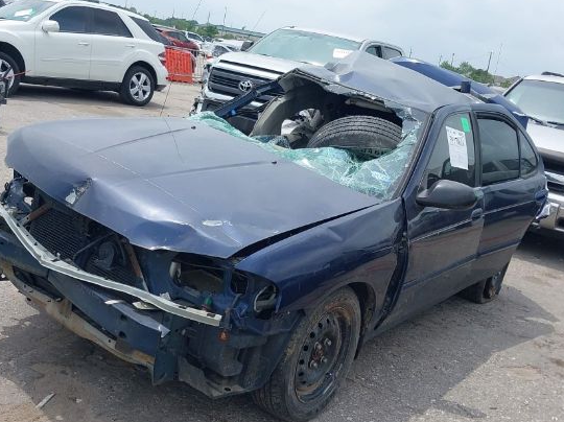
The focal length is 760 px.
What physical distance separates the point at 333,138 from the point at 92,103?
1012cm

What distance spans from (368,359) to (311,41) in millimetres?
8096

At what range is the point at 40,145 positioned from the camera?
13.3 ft

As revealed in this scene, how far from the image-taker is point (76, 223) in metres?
3.74

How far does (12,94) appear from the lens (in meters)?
13.3

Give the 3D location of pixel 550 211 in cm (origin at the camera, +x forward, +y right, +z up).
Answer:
(825, 291, -1)

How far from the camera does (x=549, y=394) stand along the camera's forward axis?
496 cm

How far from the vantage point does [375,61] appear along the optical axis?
5.60 m

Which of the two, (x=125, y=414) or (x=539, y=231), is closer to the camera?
(x=125, y=414)

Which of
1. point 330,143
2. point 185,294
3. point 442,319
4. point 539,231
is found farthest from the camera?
point 539,231

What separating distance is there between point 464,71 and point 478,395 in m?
40.3

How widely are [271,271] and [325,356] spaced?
0.93m

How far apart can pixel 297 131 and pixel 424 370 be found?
187 centimetres

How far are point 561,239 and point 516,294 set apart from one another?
2355 mm

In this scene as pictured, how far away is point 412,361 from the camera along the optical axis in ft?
16.6

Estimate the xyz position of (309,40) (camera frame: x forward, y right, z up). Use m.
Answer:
(12.18, 0.44, 2.75)

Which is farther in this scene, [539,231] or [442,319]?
[539,231]

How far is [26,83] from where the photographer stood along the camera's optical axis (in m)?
13.2

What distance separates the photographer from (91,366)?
4.09 meters

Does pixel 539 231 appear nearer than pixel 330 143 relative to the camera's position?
No

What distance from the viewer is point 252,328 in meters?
3.30

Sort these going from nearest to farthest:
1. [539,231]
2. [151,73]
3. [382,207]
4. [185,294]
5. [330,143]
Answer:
[185,294]
[382,207]
[330,143]
[539,231]
[151,73]

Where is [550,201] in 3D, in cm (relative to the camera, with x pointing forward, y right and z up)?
(825, 291, 11)
